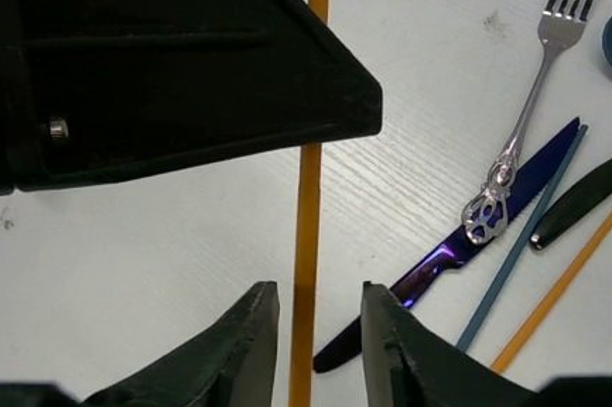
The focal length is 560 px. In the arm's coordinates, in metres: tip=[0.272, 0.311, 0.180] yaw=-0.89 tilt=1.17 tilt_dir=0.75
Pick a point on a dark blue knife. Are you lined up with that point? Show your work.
Dark blue knife: pixel (455, 250)
Where the gripper would land if lowered vertically: (376, 348)
Error right in the image ≈ 0.047 m
Error up in the image ≈ 0.053 m
Image right, in the arm's axes = (cos(yaw), sin(yaw)) = (cos(-0.89), sin(-0.89)) = (0.629, -0.777)
Image up, in the arm's axes = (-sin(yaw), cos(yaw)) = (0.777, 0.629)
Move = error right * image right + error up * image up = 0.047 * (0.629, -0.777) + 0.053 * (0.777, 0.629) = (0.071, -0.003) m
Goal = tip + move = (0.272, 0.311) + (0.071, -0.003) = (0.343, 0.308) m
Length of the move = sqrt(0.071^2 + (-0.003)^2) = 0.071 m
Lined up (within 0.02 m)? 0.071 >= 0.02, so no
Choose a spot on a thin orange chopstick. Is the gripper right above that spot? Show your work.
Thin orange chopstick: pixel (558, 288)
Where the gripper would land if lowered vertically: (376, 348)
Error right in the image ≈ 0.100 m
Error up in the image ≈ 0.030 m
Image right, in the arm's axes = (cos(yaw), sin(yaw)) = (cos(-0.89), sin(-0.89)) = (0.629, -0.777)
Image up, in the arm's axes = (-sin(yaw), cos(yaw)) = (0.777, 0.629)
Move = error right * image right + error up * image up = 0.100 * (0.629, -0.777) + 0.030 * (0.777, 0.629) = (0.086, -0.059) m
Goal = tip + move = (0.272, 0.311) + (0.086, -0.059) = (0.358, 0.252) m
Length of the move = sqrt(0.086^2 + (-0.059)^2) = 0.104 m
Lined up (within 0.02 m)? 0.104 >= 0.02, so no
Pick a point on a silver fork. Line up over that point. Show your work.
Silver fork: pixel (566, 13)
Where the gripper would land if lowered vertically: (376, 348)
Error right in the image ≈ 0.126 m
Error up in the image ≈ 0.202 m
Image right, in the arm's axes = (cos(yaw), sin(yaw)) = (cos(-0.89), sin(-0.89)) = (0.629, -0.777)
Image up, in the arm's axes = (-sin(yaw), cos(yaw)) = (0.777, 0.629)
Move = error right * image right + error up * image up = 0.126 * (0.629, -0.777) + 0.202 * (0.777, 0.629) = (0.236, 0.029) m
Goal = tip + move = (0.272, 0.311) + (0.236, 0.029) = (0.508, 0.340) m
Length of the move = sqrt(0.236^2 + 0.029^2) = 0.238 m
Lined up before the move (within 0.02 m)? 0.238 >= 0.02, so no
